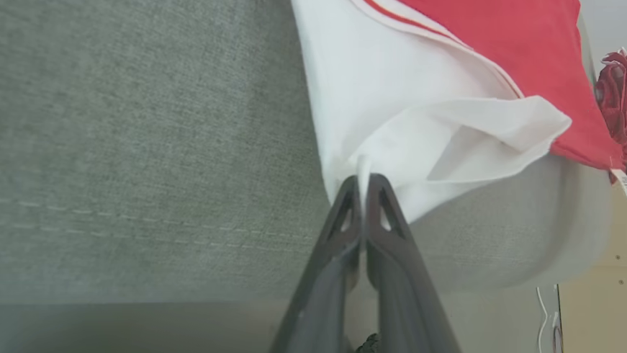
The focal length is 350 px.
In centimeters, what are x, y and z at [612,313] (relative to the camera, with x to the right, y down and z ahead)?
(93.7, 43.2, 95.3)

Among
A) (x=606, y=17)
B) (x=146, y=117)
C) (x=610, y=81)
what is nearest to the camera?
(x=146, y=117)

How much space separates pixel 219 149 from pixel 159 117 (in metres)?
0.022

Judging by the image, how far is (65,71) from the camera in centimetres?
10.7

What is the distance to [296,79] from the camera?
5.89 inches

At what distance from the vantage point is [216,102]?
13.2 centimetres

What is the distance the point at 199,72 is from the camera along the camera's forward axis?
0.127m

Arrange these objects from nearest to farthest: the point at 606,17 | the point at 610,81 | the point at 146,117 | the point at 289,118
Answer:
1. the point at 146,117
2. the point at 289,118
3. the point at 610,81
4. the point at 606,17

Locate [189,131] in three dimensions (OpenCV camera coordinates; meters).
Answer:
(-0.043, -0.016, 0.127)

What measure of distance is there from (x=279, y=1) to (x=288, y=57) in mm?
21

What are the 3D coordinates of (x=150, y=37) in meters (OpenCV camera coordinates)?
(-0.052, -0.045, 0.118)

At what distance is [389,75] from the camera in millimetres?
147

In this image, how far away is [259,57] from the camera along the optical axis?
0.459 ft

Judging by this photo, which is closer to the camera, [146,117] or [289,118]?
[146,117]

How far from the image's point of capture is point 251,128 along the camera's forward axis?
0.459 feet

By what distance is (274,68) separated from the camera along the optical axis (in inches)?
5.65

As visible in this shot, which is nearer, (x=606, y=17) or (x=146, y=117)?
(x=146, y=117)

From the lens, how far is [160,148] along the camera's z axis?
0.122 m

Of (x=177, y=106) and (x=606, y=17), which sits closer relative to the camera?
(x=177, y=106)

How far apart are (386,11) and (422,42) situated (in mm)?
25
